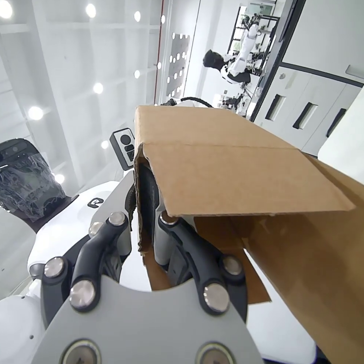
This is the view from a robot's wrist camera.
(1) Depth check: which is nearer the camera, the surface at (32,89) or the surface at (184,47)?
Solution: the surface at (32,89)
(2) How far are the surface at (32,89) and the surface at (173,29) from each other (cm)?
Solution: about 591 cm
(3) For this image, is the camera closer to the surface at (108,187) or not, when compared with the surface at (173,29)? Return a boolean.
Solution: true
(4) For this image, determine the depth of the surface at (138,19). Report lengths in cm.
Solution: about 437 cm
(5) How far is the surface at (125,123) from where the picture was taken (cm)?
Solution: about 544 cm
